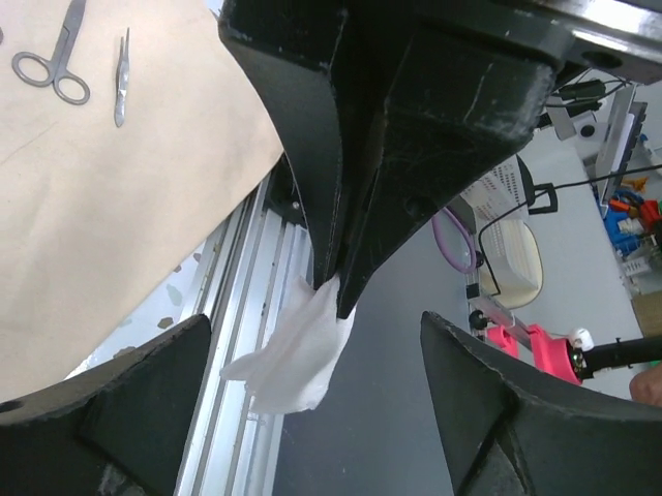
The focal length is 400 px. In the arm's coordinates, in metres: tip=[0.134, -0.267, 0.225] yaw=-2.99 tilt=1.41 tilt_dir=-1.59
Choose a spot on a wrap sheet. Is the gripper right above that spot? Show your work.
Wrap sheet: at (107, 206)
Going straight down, the gripper lands at: (315, 317)
Offset right in the picture: about -0.031 m
Offset up in the picture: about 0.138 m
Picture right, in the arm's axes = (cos(yaw), sin(yaw)) = (cos(-2.99), sin(-2.99)) = (-0.989, -0.151)
Picture up, in the arm's axes = (-sin(yaw), cos(yaw)) = (0.151, -0.989)
Move = offset right * picture right + offset up * picture up = -0.031 * (-0.989, -0.151) + 0.138 * (0.151, -0.989) = (0.051, -0.132) m
Goal = tip + move = (0.134, -0.267) + (0.051, -0.132) = (0.185, -0.399) m
Distance to move = sqrt(0.051^2 + (-0.132)^2) = 0.142 m
Lined up (within 0.02 m)? 0.142 >= 0.02, so no
